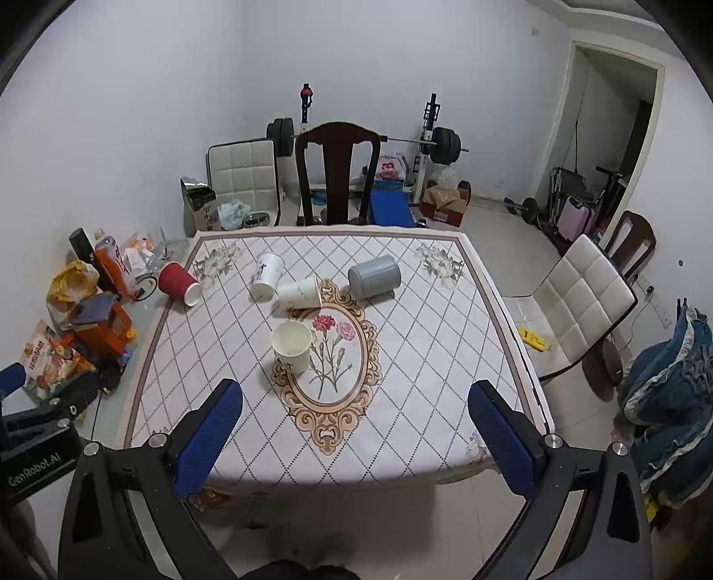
is the camera less than 98 centimetres away from the white paper cup near (292, 347)
Yes or no?
=> yes
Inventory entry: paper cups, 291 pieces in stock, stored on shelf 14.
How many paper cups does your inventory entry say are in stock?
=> The entry says 291 pieces are in stock.
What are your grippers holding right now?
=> Nothing, they're empty.
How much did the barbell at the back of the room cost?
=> I can't tell what the barbell cost from the photo.
Find the distance between the grey cup near (373, 277) and the camera. Reply in plain English.
=> The depth is 61.1 centimetres.
Depth to the dark chair near (337, 174), please. Reply in plain English.
=> Close to 130.0 centimetres.
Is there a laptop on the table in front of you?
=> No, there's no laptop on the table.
Depth of the white printed cup near (266, 277) from the viewer? Reply in plain English.
=> That's 61.3 centimetres.
